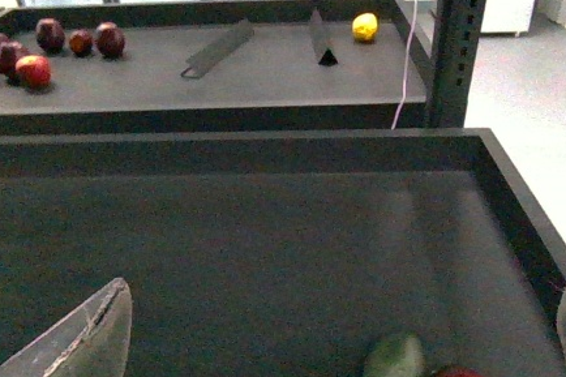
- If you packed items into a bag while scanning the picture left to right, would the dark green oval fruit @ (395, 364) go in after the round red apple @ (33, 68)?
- Yes
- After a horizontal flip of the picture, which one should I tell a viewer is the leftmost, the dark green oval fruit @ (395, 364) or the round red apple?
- The dark green oval fruit
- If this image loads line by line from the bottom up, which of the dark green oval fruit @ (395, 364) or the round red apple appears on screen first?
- The dark green oval fruit
